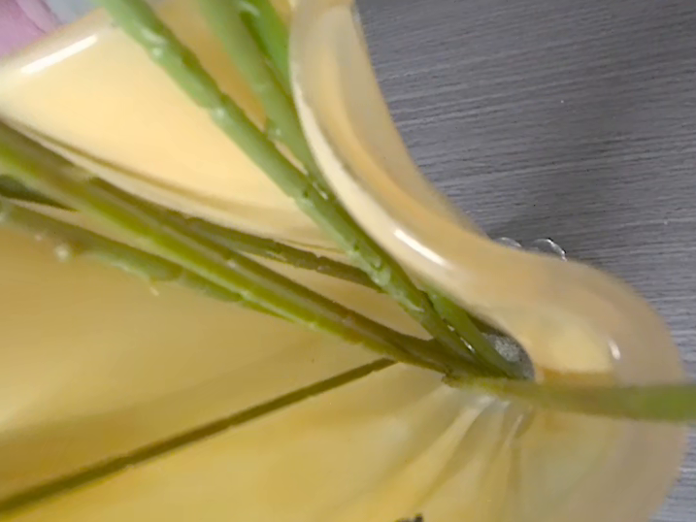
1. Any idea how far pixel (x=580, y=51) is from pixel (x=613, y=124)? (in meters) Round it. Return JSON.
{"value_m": 0.04}
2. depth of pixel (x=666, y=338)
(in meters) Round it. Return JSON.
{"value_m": 0.08}
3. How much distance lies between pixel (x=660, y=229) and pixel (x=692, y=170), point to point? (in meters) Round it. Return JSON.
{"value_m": 0.03}
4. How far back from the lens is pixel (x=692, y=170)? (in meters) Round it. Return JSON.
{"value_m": 0.26}
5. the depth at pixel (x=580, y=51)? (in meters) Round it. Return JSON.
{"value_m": 0.30}
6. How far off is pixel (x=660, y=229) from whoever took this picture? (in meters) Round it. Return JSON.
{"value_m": 0.27}
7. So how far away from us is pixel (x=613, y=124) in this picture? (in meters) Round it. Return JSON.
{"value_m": 0.28}
